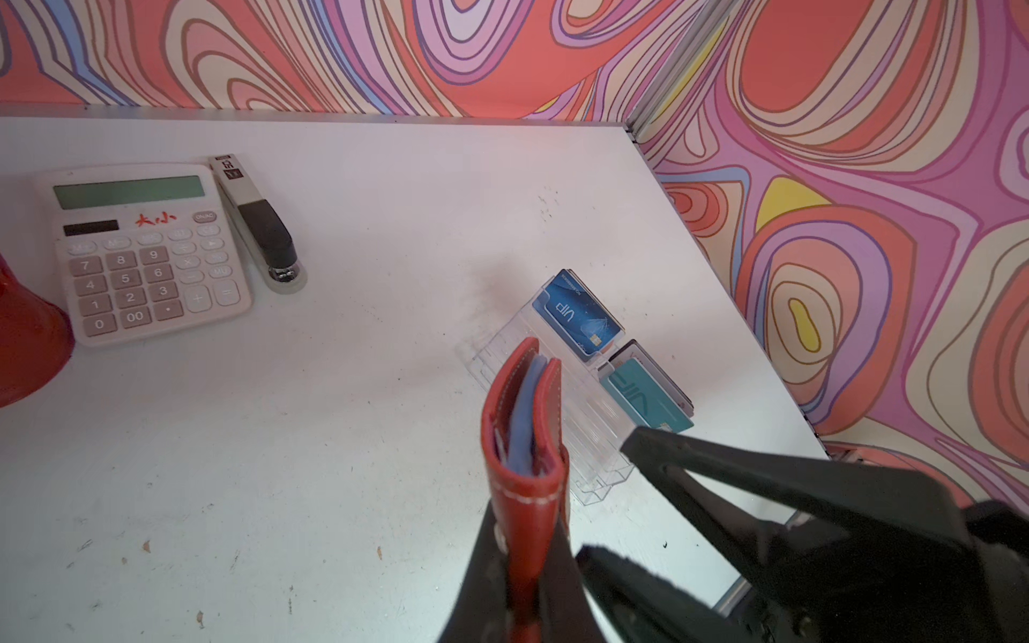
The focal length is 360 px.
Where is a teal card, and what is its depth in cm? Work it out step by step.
Position in the image: (630, 384)
Edges: (630, 417), (662, 389)
Size in pixels = √((662 − 630)² + (417 − 389)²) = 43 px
True size ≈ 4.6 cm
Depth = focal length × true size ÷ size in pixels = 360 × 4.6 ÷ 43 = 38.5 cm
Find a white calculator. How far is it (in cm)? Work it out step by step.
Position in the image: (148, 258)
Edges: (125, 165), (166, 331)
Size in pixels = √((166 − 125)² + (331 − 165)²) = 171 px
True size ≈ 14.8 cm
Depth = focal length × true size ÷ size in pixels = 360 × 14.8 ÷ 171 = 31.2 cm
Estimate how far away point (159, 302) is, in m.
0.316
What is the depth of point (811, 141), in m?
0.574
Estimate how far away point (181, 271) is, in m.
0.329
